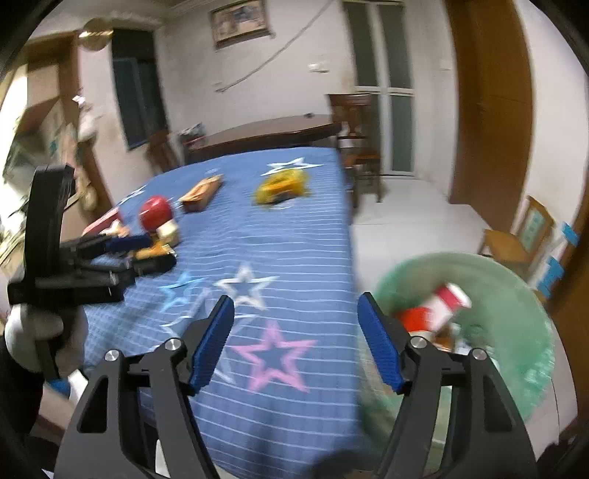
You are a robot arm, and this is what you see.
Between the surface at <353, 258> and the surface at <122, 280>, the one lying at greater depth is the surface at <353, 258>.
Between the surface at <363, 212> and the surface at <381, 420>, the one lying at greater depth is the surface at <363, 212>.
Between the surface at <253, 124> and the surface at <119, 313>, the one lying at greater depth is the surface at <253, 124>.
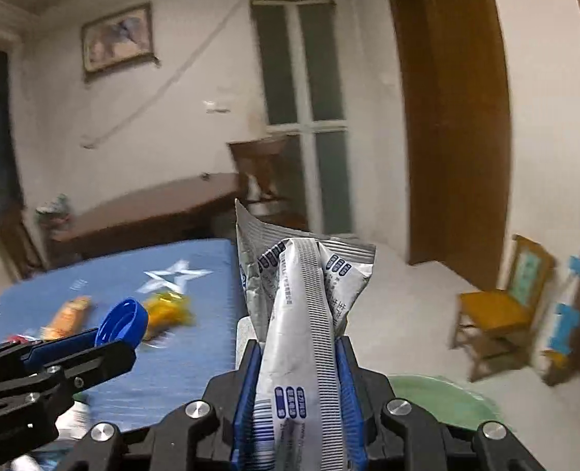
Between the surface at <310, 181> and the surface at <211, 76>, the one lying at greater depth is the surface at <310, 181>.
Between the surface at <143, 195> and the surface at <321, 72>, the one lying at greater depth is the surface at <321, 72>.
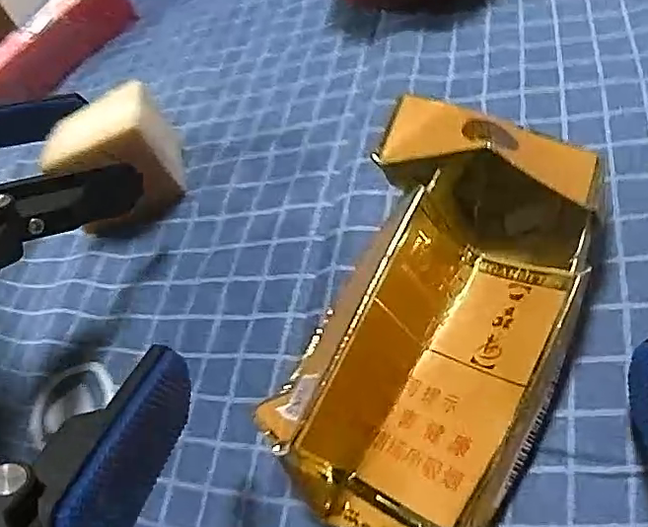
Between the surface at <100, 229> and the surface at <193, 439>, the one lying at greater depth is the surface at <100, 229>.
Between the surface at <585, 132> and the surface at <47, 81>, the one lying at greater depth is the surface at <47, 81>.
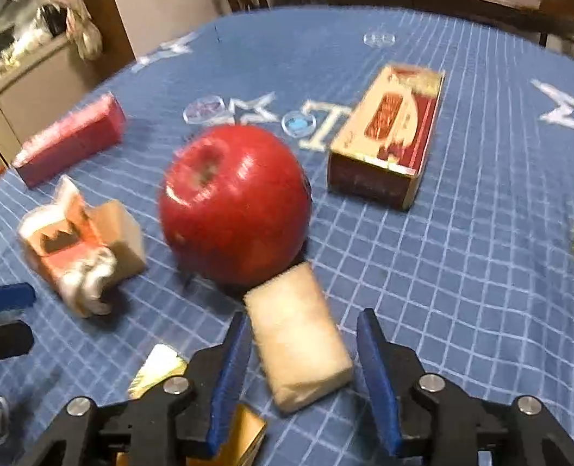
Between the surface at <255, 50> and the surface at <223, 267>, the one lying at greater depth is the surface at <255, 50>.
Between the surface at <412, 85> and the surface at <290, 220>, the one lying at greater depth is the surface at <412, 85>.
